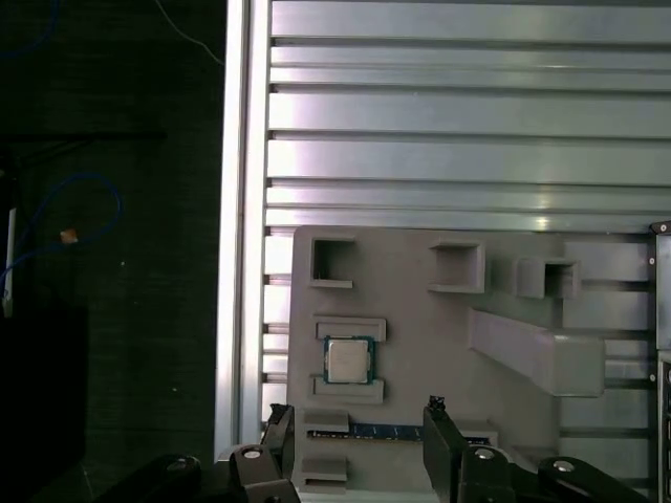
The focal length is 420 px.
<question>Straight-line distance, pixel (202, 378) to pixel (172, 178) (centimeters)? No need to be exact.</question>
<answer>approx 58 cm</answer>
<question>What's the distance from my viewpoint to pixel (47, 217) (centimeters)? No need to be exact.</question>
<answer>That's 120 cm.</answer>
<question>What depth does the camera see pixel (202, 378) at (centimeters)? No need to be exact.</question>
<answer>118 cm from the camera.</answer>
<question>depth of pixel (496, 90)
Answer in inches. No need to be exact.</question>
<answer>Estimated at 14 in.</answer>
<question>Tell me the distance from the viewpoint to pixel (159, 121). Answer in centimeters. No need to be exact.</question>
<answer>I'd say 121 cm.</answer>
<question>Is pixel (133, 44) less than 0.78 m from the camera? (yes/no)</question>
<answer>no</answer>
